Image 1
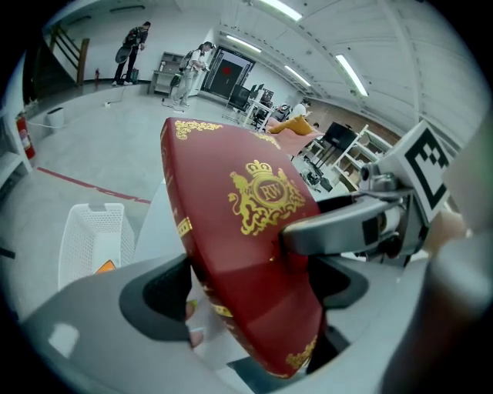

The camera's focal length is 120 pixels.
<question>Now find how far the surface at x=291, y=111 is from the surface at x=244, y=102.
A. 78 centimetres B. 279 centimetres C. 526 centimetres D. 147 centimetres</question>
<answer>D</answer>
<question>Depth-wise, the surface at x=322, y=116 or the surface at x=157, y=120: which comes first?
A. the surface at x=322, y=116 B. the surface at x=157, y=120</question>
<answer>B</answer>
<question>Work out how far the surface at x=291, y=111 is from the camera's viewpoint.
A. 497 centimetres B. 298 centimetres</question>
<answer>B</answer>
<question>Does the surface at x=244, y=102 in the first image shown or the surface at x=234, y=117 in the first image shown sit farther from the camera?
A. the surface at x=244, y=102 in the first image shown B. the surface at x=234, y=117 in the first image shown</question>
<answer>B</answer>
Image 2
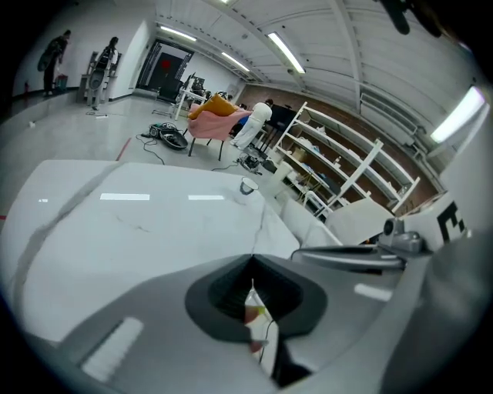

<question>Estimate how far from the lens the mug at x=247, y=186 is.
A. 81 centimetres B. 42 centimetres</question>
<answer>B</answer>
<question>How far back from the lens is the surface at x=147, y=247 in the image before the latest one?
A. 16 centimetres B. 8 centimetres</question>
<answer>A</answer>
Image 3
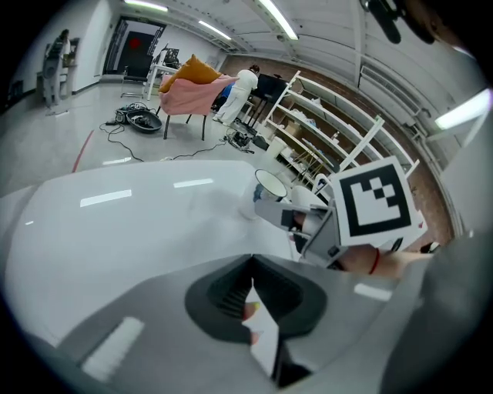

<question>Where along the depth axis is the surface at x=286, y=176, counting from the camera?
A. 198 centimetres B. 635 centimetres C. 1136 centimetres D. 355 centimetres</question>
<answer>A</answer>
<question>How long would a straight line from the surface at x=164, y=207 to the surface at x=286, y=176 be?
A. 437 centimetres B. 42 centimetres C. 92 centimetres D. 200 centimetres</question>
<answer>D</answer>
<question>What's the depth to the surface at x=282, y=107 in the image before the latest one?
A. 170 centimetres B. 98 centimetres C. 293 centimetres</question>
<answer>C</answer>
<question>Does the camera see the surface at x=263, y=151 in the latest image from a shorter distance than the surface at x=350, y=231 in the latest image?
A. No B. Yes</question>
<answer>A</answer>
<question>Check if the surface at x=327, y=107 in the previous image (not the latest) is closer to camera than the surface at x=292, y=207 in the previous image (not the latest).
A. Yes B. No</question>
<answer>B</answer>
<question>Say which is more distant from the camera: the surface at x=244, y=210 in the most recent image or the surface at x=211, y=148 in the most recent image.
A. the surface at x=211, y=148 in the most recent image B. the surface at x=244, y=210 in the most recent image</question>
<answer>A</answer>
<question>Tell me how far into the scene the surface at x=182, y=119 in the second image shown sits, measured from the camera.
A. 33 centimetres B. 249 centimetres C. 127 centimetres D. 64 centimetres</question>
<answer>B</answer>
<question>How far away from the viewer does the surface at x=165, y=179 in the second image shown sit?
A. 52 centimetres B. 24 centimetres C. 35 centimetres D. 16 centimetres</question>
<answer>C</answer>
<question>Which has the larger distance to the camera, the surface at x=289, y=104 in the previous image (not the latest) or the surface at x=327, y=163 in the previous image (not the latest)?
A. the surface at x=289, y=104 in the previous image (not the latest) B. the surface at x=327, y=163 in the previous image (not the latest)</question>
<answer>A</answer>
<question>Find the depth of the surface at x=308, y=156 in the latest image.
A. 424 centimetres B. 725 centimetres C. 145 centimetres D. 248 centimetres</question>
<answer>D</answer>
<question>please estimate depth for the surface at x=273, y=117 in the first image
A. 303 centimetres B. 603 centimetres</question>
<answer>A</answer>
